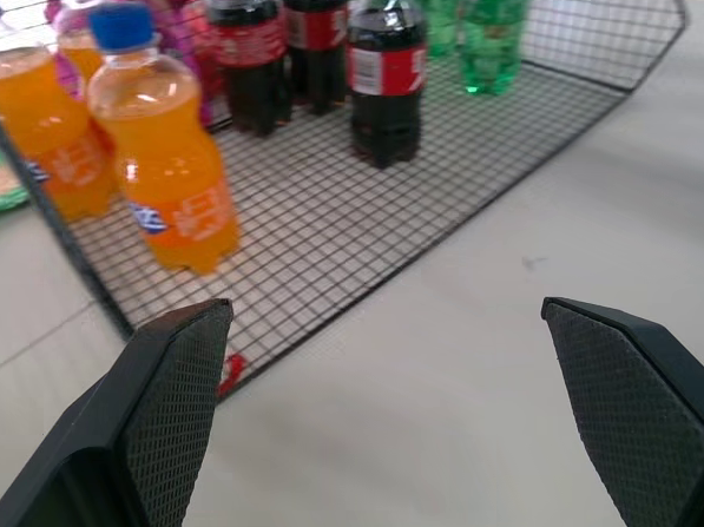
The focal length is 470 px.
Tell me the distance from the camera to the spot at pixel (268, 387).

0.244 m

Is the spot at pixel (244, 68) out past 0.76 m from the camera?

No

How far is the spot at pixel (433, 340) from the spot at pixel (178, 257)?

0.174 m

